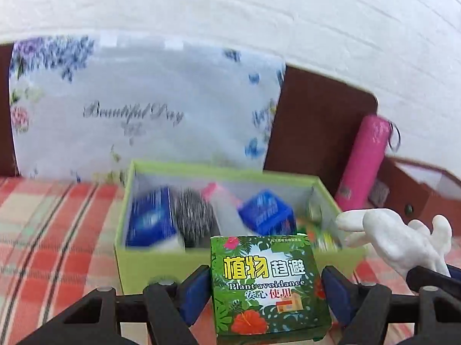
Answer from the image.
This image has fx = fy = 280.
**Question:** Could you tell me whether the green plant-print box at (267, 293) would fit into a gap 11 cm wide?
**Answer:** yes

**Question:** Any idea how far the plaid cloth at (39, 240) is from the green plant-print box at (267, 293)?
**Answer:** 34.7 cm

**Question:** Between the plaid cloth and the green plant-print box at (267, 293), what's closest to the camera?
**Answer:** the green plant-print box

